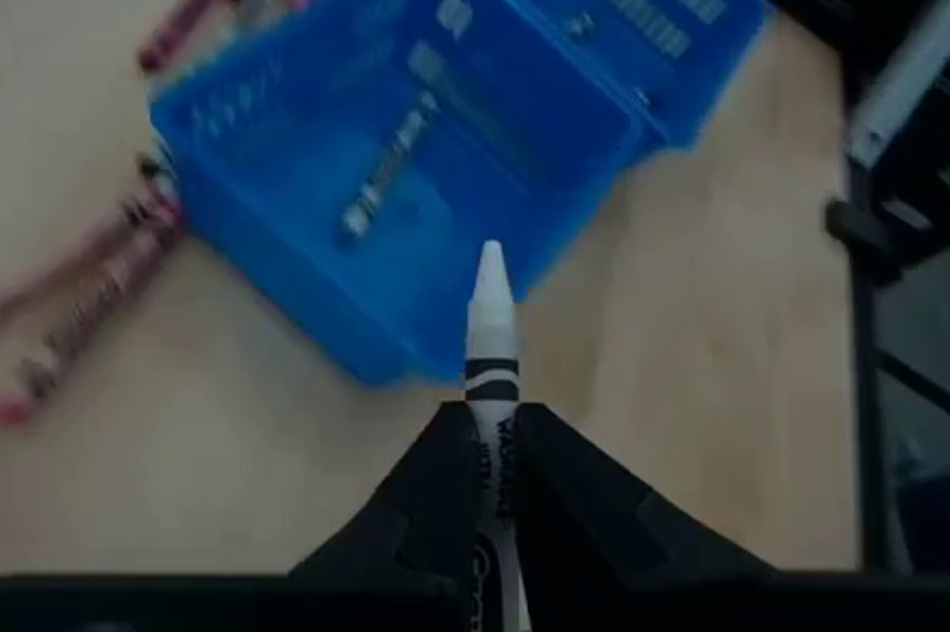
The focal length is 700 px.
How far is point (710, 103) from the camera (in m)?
0.29
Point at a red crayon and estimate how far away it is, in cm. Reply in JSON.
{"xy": [127, 273], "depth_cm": 21.7}
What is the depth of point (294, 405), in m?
0.23
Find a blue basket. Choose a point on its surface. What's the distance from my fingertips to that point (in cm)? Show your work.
Where the fingertips would meet: pixel (493, 440), depth ≈ 11.0 cm
Blue basket: pixel (279, 121), depth ≈ 25.1 cm
Forward = object depth − fingertip depth = 25.1 − 11.0 = 14.1 cm
Right of the fingertips ≈ -6.4 cm
Down from the fingertips ≈ -9.1 cm
Straight-line distance = √(forward² + right² + down²) = √(14.1² + (-6.4)² + (-9.1)²) = 18.0 cm
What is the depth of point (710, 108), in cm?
29.5
